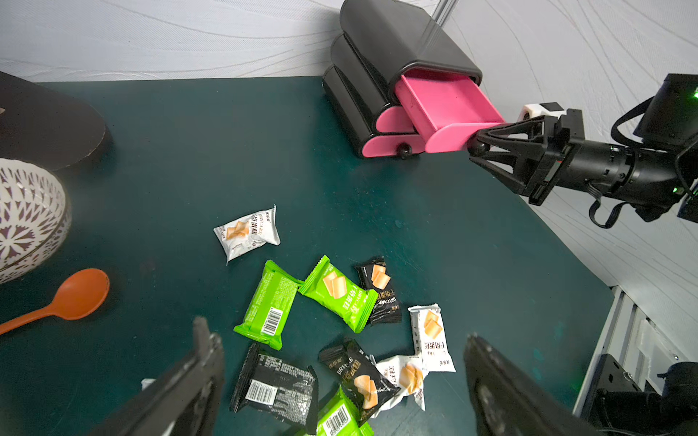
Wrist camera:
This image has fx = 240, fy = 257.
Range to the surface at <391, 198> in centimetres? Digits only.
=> 44.1
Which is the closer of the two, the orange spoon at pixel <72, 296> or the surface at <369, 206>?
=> orange spoon at pixel <72, 296>
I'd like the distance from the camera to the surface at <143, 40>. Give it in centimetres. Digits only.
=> 35.4
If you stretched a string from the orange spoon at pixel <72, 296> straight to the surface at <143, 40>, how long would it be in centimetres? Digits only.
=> 33.6
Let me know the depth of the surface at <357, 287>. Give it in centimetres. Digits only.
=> 30.8
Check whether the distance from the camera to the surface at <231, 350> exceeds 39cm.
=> nope
